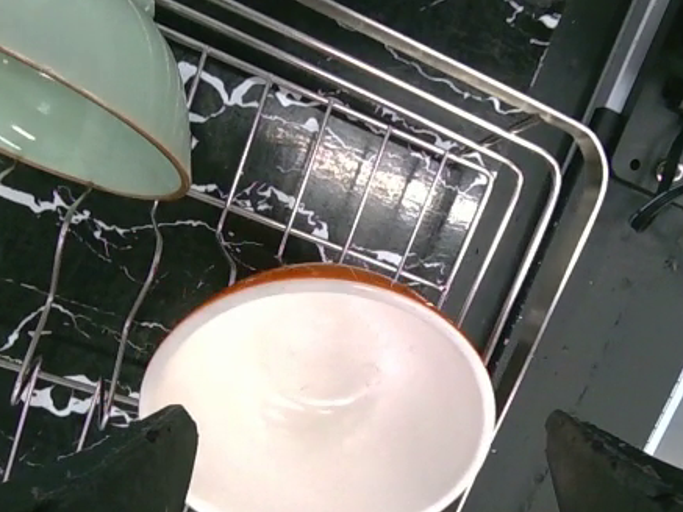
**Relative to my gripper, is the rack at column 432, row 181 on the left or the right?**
Right

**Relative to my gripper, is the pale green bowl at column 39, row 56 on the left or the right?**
Left

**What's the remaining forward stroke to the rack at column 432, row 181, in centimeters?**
19.4 centimeters

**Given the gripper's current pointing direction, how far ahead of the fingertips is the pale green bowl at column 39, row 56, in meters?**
0.080 meters

